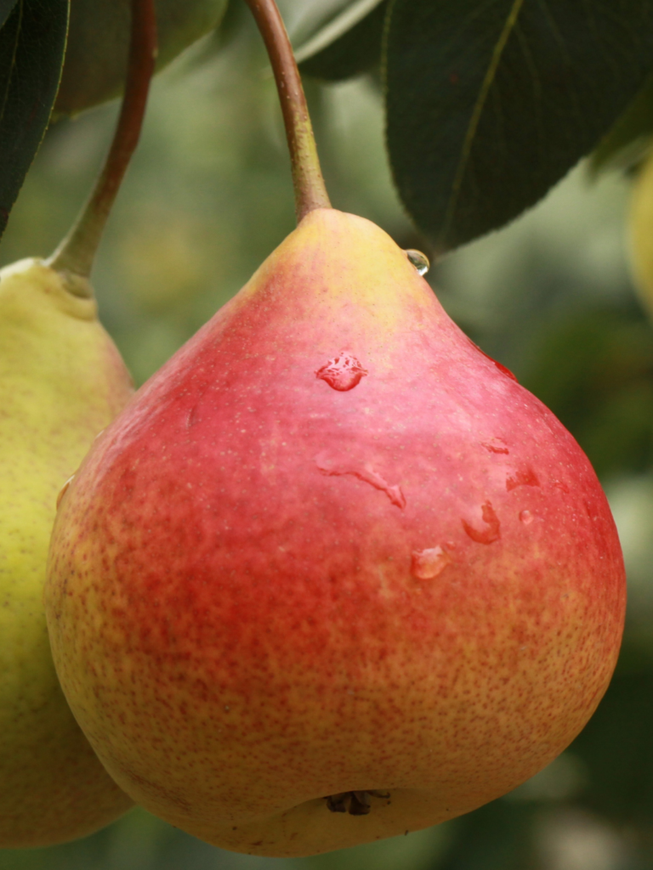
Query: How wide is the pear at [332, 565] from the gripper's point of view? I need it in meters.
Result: 0.074 metres
